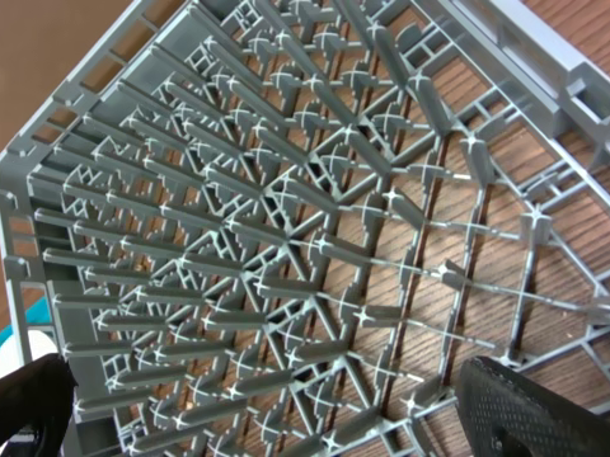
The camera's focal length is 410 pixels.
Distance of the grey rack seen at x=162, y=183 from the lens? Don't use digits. Four hundred sixty-three millimetres
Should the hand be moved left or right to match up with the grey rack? Left
